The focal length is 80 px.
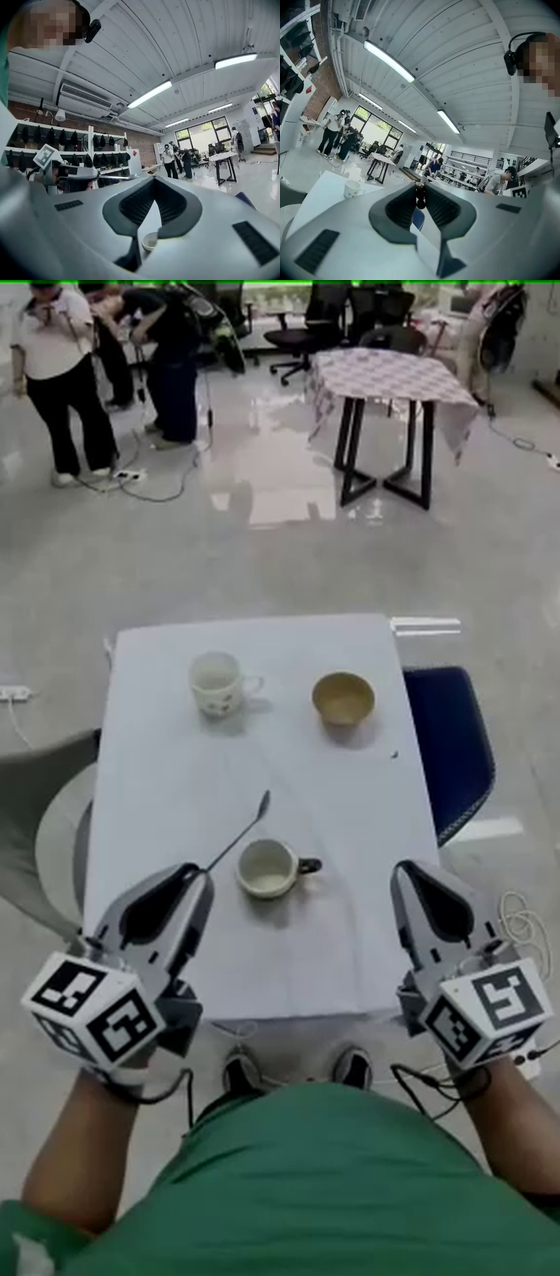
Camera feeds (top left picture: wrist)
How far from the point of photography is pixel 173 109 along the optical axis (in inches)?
131.09

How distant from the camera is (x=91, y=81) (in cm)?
160.2

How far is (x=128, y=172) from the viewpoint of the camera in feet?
7.448

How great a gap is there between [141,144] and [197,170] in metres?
3.277

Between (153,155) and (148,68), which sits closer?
(148,68)

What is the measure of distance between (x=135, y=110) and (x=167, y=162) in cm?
241.7

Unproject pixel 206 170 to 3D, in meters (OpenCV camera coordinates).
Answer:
(3.010, 1.495, 2.990)

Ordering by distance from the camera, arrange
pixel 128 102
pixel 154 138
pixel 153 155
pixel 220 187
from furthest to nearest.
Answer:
pixel 154 138 > pixel 153 155 > pixel 128 102 > pixel 220 187

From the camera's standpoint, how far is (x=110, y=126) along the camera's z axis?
121.71 inches

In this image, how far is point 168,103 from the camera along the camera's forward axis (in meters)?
2.864

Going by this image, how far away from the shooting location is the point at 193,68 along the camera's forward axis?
4.428 ft

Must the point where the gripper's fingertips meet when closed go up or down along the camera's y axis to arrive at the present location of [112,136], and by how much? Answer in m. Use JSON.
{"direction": "up", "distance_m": 0.144}

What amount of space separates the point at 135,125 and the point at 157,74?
2.267 metres

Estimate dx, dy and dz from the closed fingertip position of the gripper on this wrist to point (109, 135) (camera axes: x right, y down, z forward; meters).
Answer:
(-0.790, -0.166, 2.001)

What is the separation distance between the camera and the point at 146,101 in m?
2.672

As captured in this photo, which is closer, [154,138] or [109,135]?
[109,135]

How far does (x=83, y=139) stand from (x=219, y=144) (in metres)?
5.413

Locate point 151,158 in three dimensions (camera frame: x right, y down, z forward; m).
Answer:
(0.611, 1.062, 4.548)

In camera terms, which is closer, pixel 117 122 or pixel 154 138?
pixel 117 122

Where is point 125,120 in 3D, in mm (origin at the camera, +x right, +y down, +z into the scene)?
(-659, -922, 3823)

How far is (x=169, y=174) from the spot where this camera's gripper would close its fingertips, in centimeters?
355.8

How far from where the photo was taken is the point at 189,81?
176.5 cm

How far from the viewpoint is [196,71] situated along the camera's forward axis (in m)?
1.297

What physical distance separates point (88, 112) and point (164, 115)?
3.206 metres

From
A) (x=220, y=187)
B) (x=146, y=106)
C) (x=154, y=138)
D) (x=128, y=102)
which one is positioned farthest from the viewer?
(x=154, y=138)

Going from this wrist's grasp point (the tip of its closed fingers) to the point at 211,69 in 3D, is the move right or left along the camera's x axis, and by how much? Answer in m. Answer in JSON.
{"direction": "right", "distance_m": 1.489}

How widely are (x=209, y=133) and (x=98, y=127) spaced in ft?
17.805
